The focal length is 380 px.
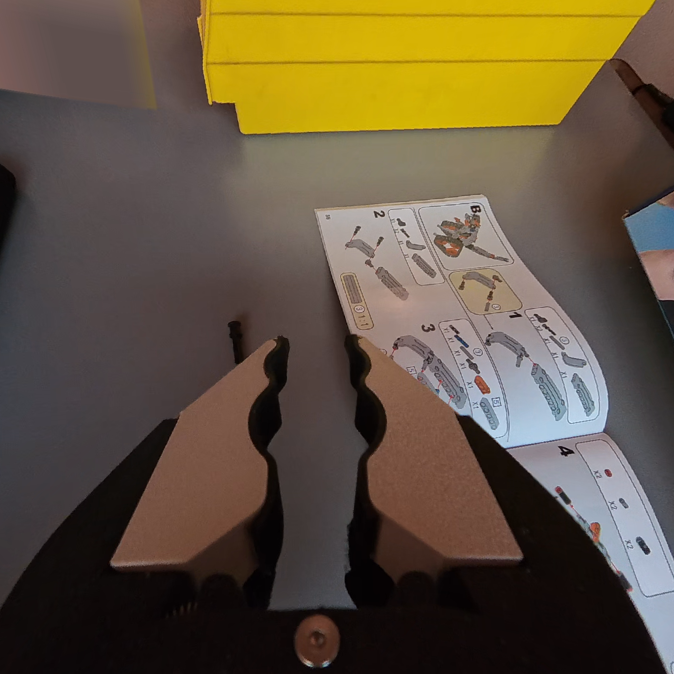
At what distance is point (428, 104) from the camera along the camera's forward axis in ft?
1.016

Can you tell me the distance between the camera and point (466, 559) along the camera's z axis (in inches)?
2.40

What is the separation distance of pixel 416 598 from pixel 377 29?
0.991 ft

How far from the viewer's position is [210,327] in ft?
0.711

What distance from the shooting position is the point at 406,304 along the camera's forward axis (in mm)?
229

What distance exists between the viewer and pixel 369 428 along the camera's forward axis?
0.107 m

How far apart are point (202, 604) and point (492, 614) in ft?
0.141

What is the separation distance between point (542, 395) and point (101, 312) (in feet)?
0.796

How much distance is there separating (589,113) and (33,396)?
466 millimetres

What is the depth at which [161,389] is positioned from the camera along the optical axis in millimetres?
194

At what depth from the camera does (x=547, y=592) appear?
0.056 meters

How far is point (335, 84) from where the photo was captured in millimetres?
282

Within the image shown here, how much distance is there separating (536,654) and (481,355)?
0.170 metres

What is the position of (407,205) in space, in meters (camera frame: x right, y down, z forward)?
(0.049, -0.088, 0.282)

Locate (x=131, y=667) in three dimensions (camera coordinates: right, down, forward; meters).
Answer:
(-0.026, 0.041, 0.043)

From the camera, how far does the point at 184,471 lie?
0.076 meters

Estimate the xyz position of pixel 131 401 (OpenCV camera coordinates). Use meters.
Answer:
(-0.105, 0.034, 0.189)
